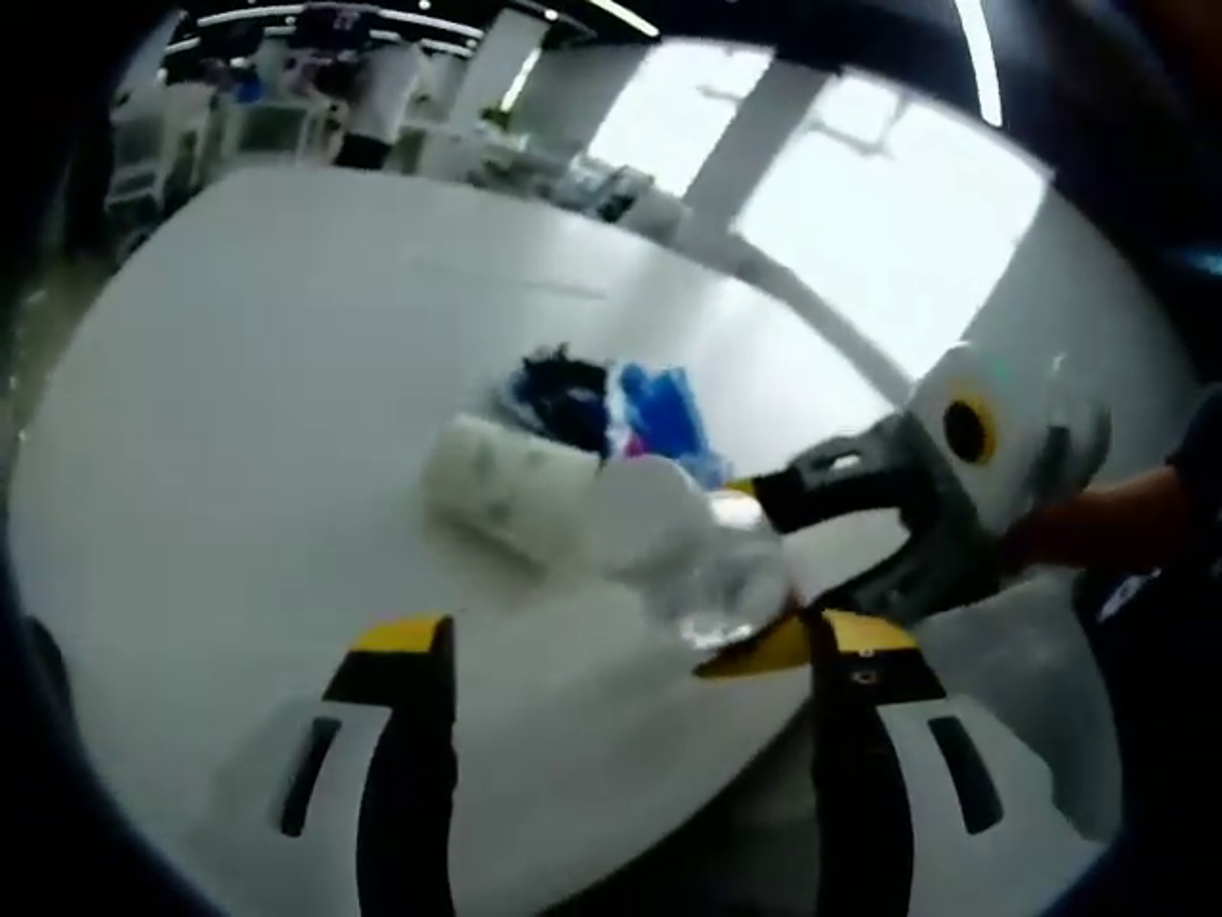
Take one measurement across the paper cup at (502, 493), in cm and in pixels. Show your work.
Actual size: about 5.7 cm
Edge pixels: (489, 535), (522, 433)
Size in the image = sqrt((522 - 489)^2 + (535 - 433)^2) = 107 px
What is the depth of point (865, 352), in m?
2.055
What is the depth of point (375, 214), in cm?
46.5
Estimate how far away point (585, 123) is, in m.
3.596
